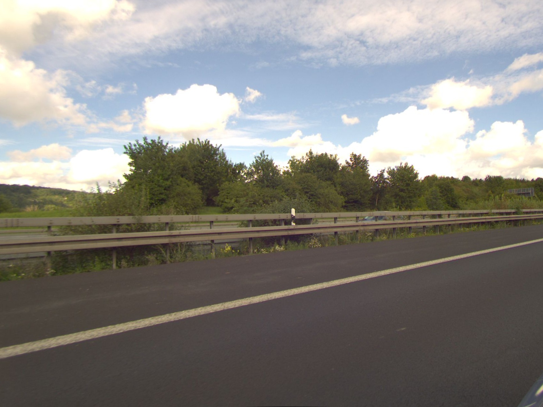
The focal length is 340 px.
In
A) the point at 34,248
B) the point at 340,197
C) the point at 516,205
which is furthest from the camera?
the point at 340,197

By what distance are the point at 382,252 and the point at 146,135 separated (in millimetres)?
30111

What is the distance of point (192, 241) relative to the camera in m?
10.1

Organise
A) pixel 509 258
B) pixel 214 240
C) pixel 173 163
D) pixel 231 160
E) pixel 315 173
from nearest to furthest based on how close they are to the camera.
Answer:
pixel 509 258 < pixel 214 240 < pixel 173 163 < pixel 315 173 < pixel 231 160

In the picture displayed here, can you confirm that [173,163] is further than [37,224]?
Yes

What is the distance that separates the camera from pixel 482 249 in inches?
408

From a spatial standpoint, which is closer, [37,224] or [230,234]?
[37,224]

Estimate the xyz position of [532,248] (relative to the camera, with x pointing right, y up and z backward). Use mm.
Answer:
(8573, -1417, -10640)

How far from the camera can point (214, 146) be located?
45.3 metres

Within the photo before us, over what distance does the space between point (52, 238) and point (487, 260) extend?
10.2 m

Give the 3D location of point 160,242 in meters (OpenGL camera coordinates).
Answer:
(-2.89, -0.98, -8.93)

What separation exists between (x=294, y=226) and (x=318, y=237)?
2.77m

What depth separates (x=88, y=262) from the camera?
835 cm

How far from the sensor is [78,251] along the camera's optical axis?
26.9 ft

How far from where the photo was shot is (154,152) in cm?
3286

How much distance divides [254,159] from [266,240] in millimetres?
28523

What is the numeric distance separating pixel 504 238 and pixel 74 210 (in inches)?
603

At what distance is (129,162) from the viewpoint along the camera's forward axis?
110ft

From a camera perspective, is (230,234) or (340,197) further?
(340,197)

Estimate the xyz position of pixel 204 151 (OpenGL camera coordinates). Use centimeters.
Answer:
(-865, 651, -4426)

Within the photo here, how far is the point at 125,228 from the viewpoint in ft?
29.4

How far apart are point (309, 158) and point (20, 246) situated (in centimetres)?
4157

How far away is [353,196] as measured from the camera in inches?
1788
